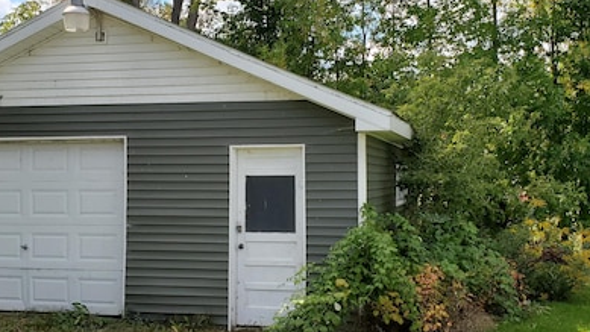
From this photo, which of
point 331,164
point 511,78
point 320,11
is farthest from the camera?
point 320,11

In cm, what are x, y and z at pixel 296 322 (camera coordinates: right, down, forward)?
(1, 144, 593)

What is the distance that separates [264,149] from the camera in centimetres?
723

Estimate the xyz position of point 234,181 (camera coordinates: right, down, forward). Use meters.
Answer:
(-0.69, 0.17, 7.25)

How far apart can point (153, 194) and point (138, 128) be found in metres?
0.79

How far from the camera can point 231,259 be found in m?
7.21

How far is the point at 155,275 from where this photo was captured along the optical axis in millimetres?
7343

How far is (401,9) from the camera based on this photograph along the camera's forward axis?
1639 cm

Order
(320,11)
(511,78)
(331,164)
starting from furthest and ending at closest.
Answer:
(320,11), (511,78), (331,164)

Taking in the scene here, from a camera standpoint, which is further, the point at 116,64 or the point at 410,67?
the point at 410,67

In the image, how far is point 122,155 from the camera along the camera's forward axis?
24.8 feet

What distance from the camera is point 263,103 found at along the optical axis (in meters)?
7.14

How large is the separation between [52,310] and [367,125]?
4.36 metres

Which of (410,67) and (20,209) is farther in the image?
(410,67)

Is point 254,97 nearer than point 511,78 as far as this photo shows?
Yes

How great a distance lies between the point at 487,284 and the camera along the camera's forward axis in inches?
297

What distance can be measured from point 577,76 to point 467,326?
8.82 m

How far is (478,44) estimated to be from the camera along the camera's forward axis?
1496 cm

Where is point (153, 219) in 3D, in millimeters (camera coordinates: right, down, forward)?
(-1631, 613, 7371)

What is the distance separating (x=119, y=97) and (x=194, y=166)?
1.21 metres

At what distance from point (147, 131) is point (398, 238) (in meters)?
3.07

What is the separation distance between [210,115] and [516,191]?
559cm

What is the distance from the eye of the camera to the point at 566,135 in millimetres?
13157
